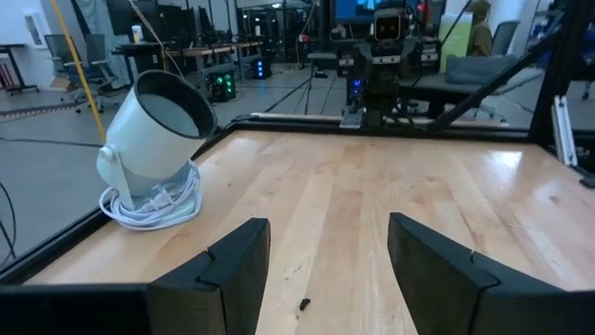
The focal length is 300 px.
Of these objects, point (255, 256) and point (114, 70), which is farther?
point (114, 70)

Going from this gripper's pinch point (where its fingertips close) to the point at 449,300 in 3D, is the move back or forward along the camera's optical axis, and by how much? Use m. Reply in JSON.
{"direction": "back", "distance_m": 0.040}

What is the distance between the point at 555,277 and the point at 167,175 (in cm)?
46.6

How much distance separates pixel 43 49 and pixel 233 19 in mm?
2819

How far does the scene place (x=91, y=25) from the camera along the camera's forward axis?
3.927 m

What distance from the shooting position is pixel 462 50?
1.125 meters

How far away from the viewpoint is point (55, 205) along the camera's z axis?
202.2 centimetres

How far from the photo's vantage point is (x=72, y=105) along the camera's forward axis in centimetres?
415.3

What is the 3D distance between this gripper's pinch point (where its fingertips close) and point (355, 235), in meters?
0.288

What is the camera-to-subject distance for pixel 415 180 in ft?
1.706

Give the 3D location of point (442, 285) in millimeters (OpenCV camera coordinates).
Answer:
(34, 27, 72)

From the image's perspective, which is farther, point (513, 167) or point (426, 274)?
point (513, 167)

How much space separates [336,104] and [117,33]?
2.825 m

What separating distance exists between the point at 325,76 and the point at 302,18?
4.181 m

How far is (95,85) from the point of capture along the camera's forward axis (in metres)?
3.915

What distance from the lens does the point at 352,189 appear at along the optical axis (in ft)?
1.623

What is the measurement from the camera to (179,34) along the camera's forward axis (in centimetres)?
403.3

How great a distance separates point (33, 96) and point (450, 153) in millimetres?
5880

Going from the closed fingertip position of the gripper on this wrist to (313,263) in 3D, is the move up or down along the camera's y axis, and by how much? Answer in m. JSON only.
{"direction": "down", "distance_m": 0.086}

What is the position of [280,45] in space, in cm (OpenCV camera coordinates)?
(-32.7, -208.6, 500.6)

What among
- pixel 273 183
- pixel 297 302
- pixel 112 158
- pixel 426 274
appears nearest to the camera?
pixel 426 274

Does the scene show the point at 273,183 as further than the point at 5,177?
No

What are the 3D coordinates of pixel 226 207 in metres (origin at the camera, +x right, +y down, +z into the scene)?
(-0.111, 0.055, 0.455)

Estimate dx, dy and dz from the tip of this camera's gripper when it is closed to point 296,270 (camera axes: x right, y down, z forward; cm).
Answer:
(-1.4, 9.0, 22.1)

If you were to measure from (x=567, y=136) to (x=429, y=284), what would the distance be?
708 mm

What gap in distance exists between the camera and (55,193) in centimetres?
217.1

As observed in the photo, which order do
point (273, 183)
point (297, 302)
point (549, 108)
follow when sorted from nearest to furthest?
point (297, 302), point (273, 183), point (549, 108)
